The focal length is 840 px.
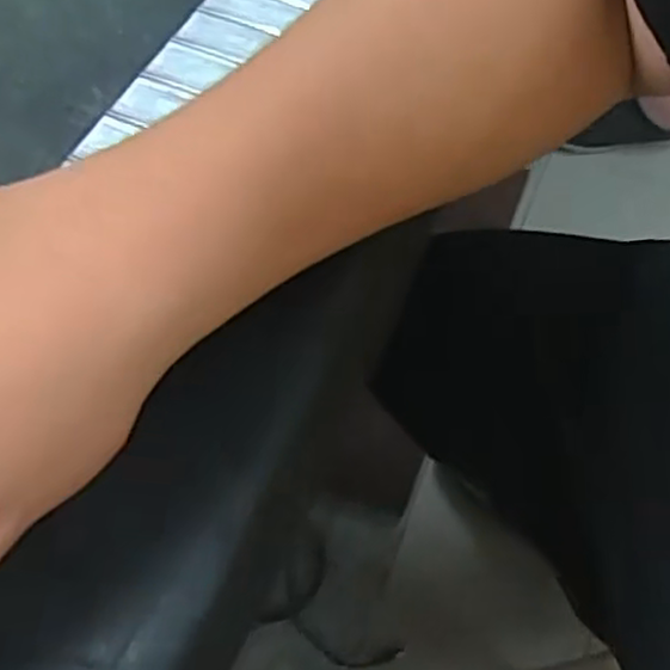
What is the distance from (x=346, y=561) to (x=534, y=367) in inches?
21.57

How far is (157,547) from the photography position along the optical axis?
29.4 centimetres

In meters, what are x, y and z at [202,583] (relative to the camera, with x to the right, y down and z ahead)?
(-0.041, 0.079, 0.292)

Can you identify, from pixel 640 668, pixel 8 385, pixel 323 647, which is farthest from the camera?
pixel 323 647

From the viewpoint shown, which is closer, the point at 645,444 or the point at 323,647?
the point at 645,444

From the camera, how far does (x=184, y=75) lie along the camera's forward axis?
0.337 m

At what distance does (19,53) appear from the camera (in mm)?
392

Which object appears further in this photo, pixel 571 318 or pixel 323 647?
pixel 323 647

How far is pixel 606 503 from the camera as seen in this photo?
539 mm

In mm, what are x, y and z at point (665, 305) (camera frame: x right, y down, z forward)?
(216, -19, 527)

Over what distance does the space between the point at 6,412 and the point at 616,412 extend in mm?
401

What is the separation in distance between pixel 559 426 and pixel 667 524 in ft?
0.291

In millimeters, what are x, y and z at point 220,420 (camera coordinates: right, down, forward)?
(-39, 28, 305)

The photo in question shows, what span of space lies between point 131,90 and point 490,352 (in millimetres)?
293

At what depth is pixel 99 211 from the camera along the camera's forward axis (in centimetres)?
24.1

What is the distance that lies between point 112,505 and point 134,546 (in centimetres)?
1.5

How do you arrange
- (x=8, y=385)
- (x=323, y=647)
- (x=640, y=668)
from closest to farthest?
1. (x=8, y=385)
2. (x=640, y=668)
3. (x=323, y=647)

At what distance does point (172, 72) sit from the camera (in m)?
0.338

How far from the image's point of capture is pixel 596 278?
547mm

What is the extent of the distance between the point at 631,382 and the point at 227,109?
1.176 feet

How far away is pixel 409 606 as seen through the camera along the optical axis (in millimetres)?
1057

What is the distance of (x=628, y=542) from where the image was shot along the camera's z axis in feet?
1.752
